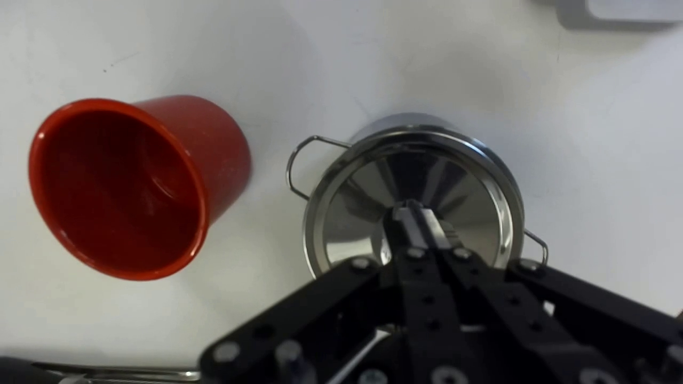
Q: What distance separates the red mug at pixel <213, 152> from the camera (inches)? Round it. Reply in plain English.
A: The z-distance from the camera to the red mug at pixel <213, 152> is 8 in.
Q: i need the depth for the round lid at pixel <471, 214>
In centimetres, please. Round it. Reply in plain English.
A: Looking through the camera, the round lid at pixel <471, 214> is about 18 cm away.
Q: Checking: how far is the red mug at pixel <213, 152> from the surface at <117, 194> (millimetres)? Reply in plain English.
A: Straight-line distance, the red mug at pixel <213, 152> to the surface at <117, 194>: 83 mm.
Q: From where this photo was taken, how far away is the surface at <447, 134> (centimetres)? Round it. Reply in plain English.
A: Measured from the camera, the surface at <447, 134> is 17 cm away.
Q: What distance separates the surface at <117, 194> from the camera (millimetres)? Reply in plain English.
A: The range from the camera to the surface at <117, 194> is 238 mm.
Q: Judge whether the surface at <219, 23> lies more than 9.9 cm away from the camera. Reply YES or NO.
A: YES
